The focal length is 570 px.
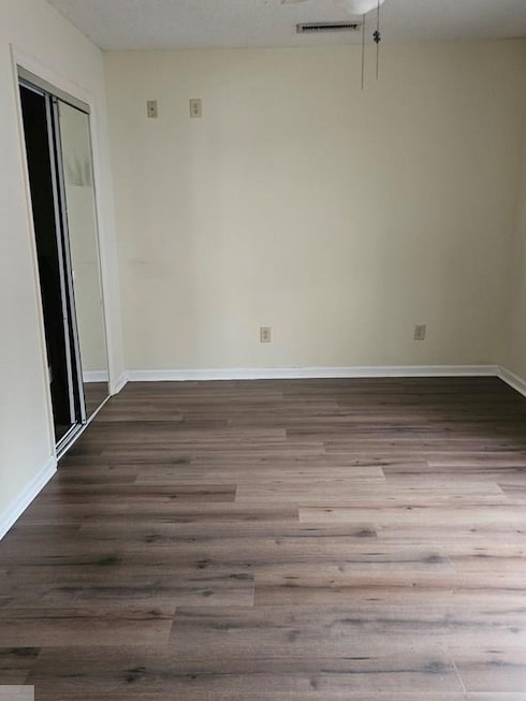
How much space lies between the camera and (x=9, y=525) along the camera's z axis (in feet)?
8.33

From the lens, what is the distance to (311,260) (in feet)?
14.7

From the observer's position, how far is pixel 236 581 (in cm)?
216

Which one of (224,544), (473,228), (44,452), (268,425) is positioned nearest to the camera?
(224,544)

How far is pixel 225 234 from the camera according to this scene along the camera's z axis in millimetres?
4446

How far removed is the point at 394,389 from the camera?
4392 mm

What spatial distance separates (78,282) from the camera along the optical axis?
12.1 ft

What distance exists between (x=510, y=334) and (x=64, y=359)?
333cm

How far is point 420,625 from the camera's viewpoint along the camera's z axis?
6.34 ft

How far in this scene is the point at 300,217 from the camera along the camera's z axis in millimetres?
4412

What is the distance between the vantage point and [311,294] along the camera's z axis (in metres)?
4.55

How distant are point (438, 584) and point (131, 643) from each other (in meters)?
1.13

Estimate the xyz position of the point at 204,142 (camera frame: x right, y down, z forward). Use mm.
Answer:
(-440, -1562, 4293)

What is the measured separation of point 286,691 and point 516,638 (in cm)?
79

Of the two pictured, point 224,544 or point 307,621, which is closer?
point 307,621

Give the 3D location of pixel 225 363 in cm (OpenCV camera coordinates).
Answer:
(-31, 11, 468)

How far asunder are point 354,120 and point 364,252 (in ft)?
3.18

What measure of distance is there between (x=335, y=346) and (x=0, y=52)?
9.96 feet

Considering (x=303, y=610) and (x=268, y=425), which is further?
(x=268, y=425)

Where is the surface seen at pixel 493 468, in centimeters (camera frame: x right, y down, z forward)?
(123, 63, 308)

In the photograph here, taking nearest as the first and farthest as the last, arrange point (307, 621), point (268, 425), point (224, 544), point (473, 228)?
point (307, 621) < point (224, 544) < point (268, 425) < point (473, 228)

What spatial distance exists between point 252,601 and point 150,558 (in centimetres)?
49

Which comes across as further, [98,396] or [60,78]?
[98,396]
